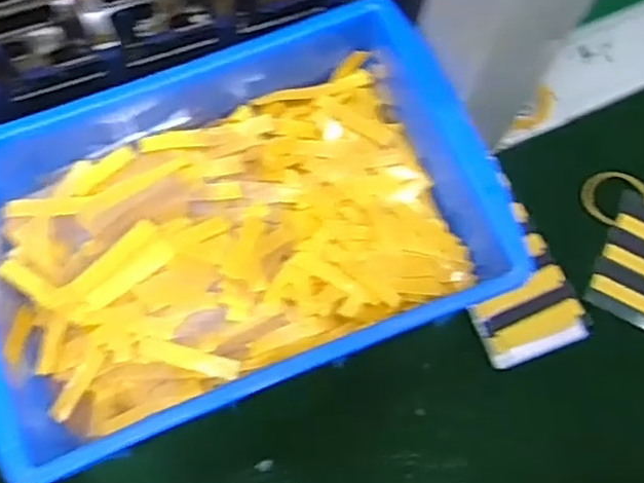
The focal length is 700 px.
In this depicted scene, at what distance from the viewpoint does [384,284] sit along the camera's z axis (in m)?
0.28

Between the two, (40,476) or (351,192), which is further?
(351,192)

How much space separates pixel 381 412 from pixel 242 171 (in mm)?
119

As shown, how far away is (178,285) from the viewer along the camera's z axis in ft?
0.91

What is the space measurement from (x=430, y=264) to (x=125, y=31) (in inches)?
5.79

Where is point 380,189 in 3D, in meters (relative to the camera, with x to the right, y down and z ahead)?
(0.025, -0.022, 0.298)

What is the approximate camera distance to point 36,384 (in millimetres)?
266

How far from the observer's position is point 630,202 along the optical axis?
13.19 inches

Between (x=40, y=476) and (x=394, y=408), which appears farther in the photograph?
(x=394, y=408)

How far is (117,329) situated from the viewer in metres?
0.27

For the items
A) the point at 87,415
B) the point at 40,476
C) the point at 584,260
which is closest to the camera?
the point at 40,476

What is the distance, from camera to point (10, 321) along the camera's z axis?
26.7 cm

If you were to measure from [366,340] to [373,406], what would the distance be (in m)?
0.06

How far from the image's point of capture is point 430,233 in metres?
0.29

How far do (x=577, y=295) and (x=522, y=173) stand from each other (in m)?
0.06

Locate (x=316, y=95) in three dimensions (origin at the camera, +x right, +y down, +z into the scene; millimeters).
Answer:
(-2, -65, 313)

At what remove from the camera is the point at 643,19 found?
380 mm

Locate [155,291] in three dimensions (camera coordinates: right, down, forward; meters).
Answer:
(-0.065, 0.020, 0.274)

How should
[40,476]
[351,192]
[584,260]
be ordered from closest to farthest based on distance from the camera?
[40,476] < [351,192] < [584,260]

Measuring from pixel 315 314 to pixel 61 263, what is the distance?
0.11 meters

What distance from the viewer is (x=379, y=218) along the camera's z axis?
0.29 meters

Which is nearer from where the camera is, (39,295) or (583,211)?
(39,295)

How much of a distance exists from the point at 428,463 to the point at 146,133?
18.3cm
